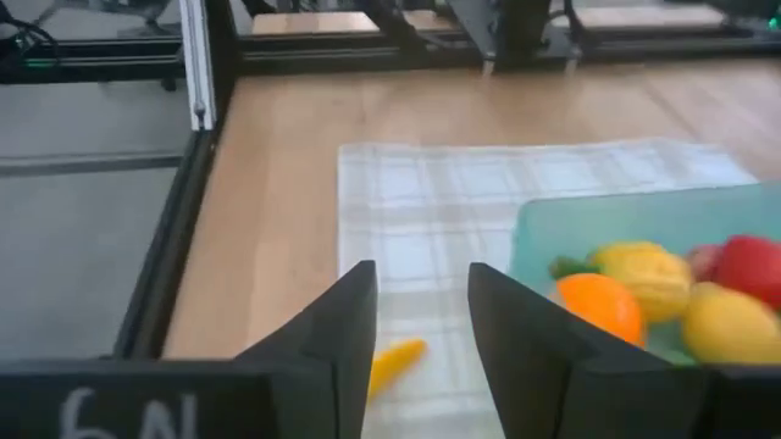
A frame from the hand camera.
[INFO] the produce at (598, 299) horizontal side vs hand: right
[INFO] end effector lateral offset to the red strawberry at (749, 261): 19.9 cm to the right
[INFO] gripper advance to level with the yellow pepper at (652, 270): 10.7 cm
[INFO] lateral move to align with the yellow pepper at (652, 270): 14.2 cm to the right
